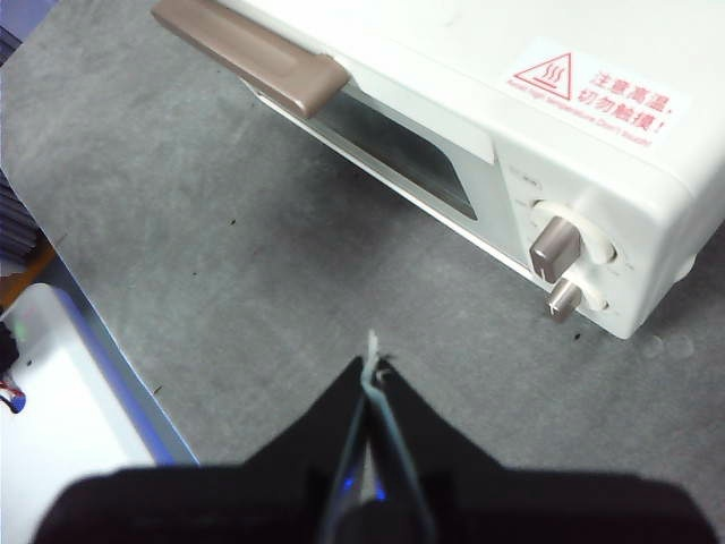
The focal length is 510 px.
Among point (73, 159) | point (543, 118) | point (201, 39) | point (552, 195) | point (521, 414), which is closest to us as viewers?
point (543, 118)

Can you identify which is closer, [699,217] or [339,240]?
[699,217]

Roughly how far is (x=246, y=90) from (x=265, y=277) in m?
0.206

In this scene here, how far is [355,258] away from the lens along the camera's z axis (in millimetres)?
407

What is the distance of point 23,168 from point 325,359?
1.537 feet

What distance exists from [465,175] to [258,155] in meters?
0.288

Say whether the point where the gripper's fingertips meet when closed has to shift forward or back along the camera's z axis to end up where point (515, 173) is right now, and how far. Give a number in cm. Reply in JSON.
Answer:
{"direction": "forward", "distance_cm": 5.9}

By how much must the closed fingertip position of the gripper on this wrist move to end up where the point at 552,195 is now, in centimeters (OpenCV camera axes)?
(6.6, -5.3, 5.3)

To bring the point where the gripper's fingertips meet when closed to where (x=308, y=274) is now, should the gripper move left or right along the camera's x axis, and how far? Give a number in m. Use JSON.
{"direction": "left", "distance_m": 0.051}

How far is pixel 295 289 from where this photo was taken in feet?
1.367

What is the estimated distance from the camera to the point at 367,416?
113 mm

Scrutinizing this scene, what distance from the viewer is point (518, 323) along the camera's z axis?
34.8cm

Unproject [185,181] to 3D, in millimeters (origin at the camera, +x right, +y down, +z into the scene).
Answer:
(-182, -86, 499)

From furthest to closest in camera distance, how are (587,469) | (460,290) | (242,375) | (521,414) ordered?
(242,375) → (460,290) → (521,414) → (587,469)

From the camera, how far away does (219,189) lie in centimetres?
48.1

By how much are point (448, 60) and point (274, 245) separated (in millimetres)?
280

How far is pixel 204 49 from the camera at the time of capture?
259 millimetres

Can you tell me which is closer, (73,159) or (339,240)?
(339,240)

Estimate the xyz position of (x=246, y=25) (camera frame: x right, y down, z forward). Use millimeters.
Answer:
(-61, -119, 249)

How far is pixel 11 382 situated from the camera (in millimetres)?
487

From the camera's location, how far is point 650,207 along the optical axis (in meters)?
0.149

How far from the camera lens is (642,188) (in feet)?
0.491

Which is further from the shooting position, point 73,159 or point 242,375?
point 73,159

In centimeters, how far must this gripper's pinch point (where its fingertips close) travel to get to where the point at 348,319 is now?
25.9

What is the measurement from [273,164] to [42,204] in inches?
11.42

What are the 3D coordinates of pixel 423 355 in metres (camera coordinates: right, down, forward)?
(0.037, 0.061, 0.363)

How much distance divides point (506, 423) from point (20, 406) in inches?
17.18
